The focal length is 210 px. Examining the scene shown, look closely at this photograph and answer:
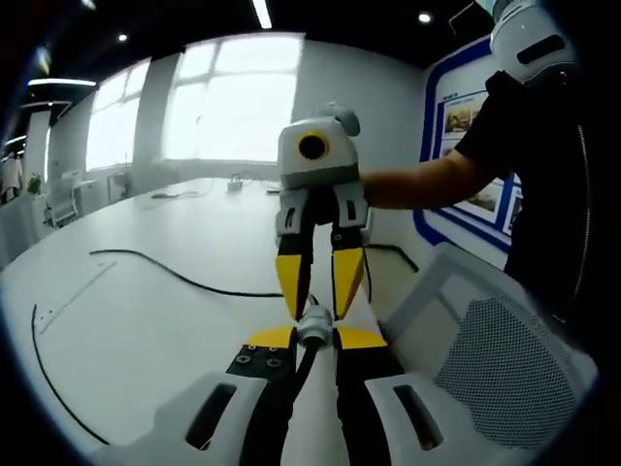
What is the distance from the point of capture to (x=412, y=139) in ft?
6.841

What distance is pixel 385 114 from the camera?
199.7cm

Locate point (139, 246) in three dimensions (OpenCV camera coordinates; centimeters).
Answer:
(-46.9, 3.1, 40.3)

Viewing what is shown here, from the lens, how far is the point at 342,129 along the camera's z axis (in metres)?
0.166

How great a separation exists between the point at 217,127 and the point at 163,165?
923mm

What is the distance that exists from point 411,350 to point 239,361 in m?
0.267

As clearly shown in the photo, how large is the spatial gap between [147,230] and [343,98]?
2.281m

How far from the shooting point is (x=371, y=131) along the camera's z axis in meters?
2.085

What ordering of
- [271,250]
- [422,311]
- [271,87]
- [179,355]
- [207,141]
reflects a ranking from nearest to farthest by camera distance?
[179,355] → [422,311] → [271,250] → [271,87] → [207,141]

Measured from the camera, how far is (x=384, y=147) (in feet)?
7.024

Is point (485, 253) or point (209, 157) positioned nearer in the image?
point (485, 253)

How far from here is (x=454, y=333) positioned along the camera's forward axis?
0.192 metres

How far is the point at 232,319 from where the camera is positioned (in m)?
0.269

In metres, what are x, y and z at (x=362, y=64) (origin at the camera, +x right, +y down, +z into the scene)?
(0.576, -2.030, 1.784)

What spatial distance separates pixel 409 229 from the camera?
2400 mm

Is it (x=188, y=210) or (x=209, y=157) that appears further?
(x=209, y=157)

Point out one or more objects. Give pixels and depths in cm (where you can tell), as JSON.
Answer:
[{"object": "grey mesh chair", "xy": [496, 341]}, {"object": "gland", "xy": [314, 326], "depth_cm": 11.3}]

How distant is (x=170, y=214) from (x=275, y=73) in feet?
7.173
